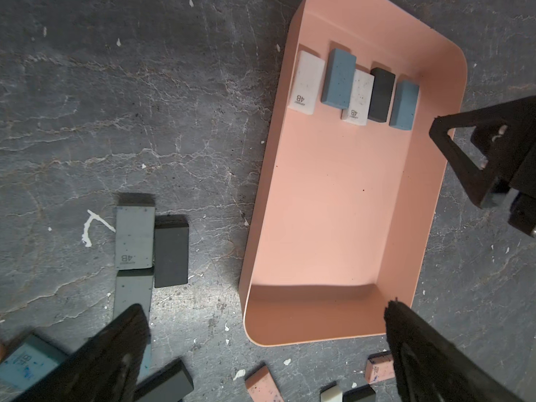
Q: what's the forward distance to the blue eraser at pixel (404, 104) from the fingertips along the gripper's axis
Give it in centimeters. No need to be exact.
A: Approximately 20 centimeters.
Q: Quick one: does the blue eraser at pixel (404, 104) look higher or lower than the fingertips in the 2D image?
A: Higher.
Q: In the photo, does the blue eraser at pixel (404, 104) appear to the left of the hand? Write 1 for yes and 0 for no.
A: 0
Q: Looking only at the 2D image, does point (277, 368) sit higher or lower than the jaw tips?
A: Lower.
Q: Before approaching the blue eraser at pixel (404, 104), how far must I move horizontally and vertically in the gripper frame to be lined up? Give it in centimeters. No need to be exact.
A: 14 centimeters right and 4 centimeters up.
